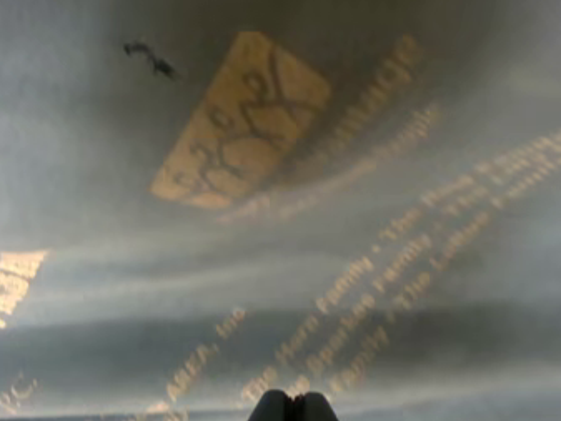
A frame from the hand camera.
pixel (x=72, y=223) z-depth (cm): 12
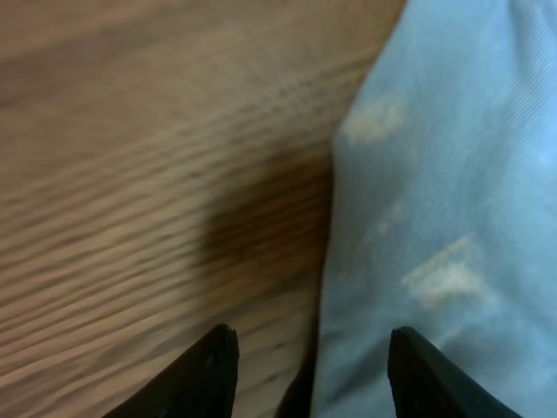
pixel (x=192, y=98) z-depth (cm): 12
